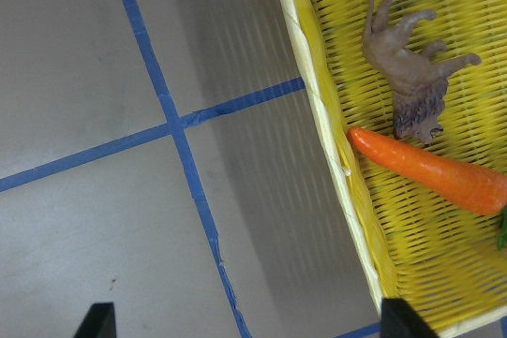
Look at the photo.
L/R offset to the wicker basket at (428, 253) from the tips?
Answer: 0.170 meters to the right.
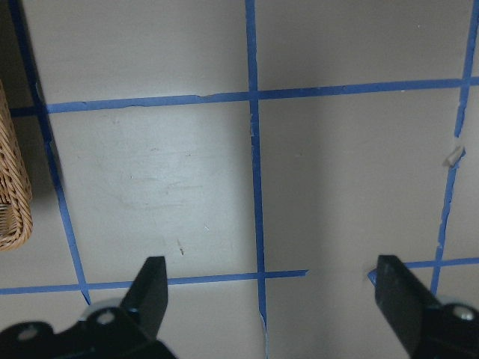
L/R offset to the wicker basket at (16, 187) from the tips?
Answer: 0.242 meters to the left.
